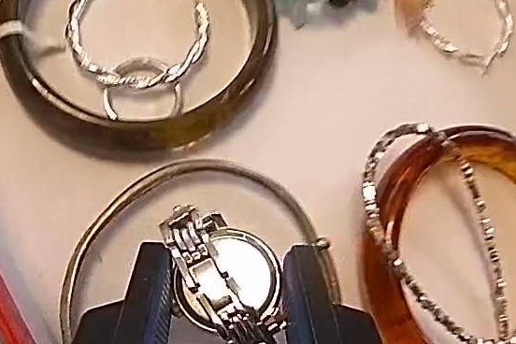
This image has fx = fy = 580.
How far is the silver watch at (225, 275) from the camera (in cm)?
13.6
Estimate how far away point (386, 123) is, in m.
0.160
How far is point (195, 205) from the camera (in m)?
0.141
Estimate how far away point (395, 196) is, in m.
0.144
